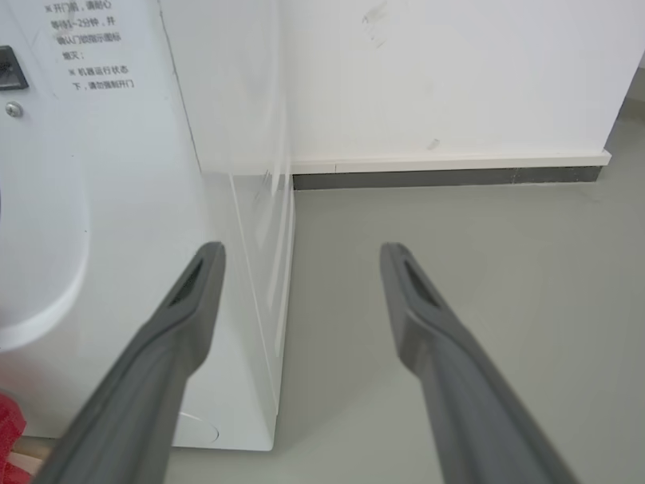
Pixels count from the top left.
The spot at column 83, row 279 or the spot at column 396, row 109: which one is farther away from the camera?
The spot at column 396, row 109.

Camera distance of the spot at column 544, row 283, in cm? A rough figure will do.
71 cm.

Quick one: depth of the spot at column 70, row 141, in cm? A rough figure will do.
20 cm.

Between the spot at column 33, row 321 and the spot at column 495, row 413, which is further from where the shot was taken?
The spot at column 33, row 321.

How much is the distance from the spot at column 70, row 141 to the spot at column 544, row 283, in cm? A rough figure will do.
73 cm.

